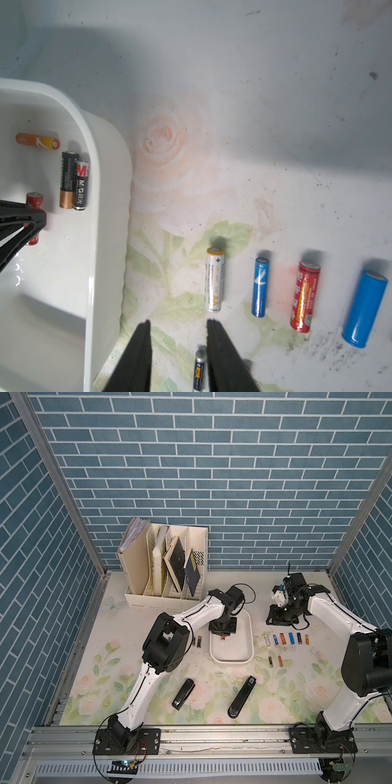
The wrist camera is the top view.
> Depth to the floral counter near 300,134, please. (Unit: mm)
165
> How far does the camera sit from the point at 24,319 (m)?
0.230
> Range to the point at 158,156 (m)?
0.187
